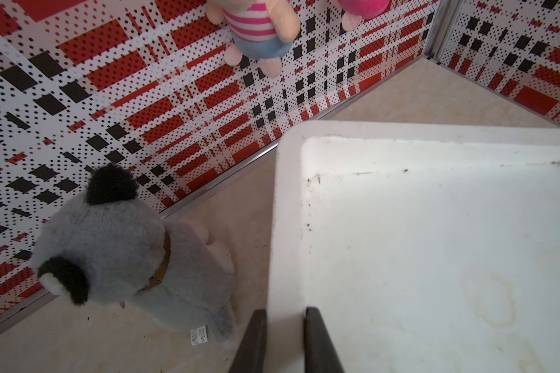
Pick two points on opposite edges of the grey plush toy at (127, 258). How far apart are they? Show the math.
Physical size ≈ 24.1 cm
Edges: (59, 210), (231, 333)
Apparent size = √((231 - 59)² + (333 - 210)²) = 211 px
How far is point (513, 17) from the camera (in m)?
0.460
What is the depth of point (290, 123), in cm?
54.4
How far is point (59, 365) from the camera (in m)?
0.356
